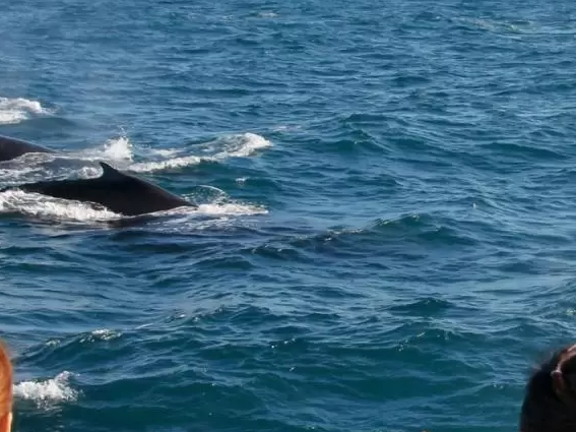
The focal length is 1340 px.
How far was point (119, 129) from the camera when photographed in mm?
33601

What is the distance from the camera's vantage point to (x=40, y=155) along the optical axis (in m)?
27.9

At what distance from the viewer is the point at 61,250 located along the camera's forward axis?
2009 centimetres

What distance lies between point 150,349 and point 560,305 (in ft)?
18.2

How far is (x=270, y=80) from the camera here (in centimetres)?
4773

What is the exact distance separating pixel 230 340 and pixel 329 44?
49.7 m

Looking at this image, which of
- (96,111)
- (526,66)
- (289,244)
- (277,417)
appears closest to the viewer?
(277,417)

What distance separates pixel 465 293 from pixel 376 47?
45446 millimetres

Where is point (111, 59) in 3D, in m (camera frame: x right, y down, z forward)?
(-7.11, -6.30, 53.43)

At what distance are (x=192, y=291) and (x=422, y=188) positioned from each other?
396 inches

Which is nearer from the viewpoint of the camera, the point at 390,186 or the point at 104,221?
the point at 104,221

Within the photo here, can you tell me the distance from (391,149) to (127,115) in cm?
828

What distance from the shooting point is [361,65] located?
5402 centimetres

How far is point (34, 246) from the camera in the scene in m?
20.4

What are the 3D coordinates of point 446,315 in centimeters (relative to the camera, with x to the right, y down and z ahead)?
(197, 124, 1685)

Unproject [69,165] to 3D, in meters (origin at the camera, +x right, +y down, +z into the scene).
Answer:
(-4.47, -1.04, 27.12)

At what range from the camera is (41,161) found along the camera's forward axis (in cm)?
2743

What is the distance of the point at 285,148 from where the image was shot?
31.3 meters

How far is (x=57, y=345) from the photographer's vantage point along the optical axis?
15.1 meters

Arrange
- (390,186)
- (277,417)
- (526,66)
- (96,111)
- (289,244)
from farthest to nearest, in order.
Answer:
(526,66), (96,111), (390,186), (289,244), (277,417)

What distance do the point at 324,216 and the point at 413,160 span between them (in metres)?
7.80

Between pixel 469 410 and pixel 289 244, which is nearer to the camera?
pixel 469 410

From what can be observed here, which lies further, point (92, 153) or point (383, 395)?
point (92, 153)
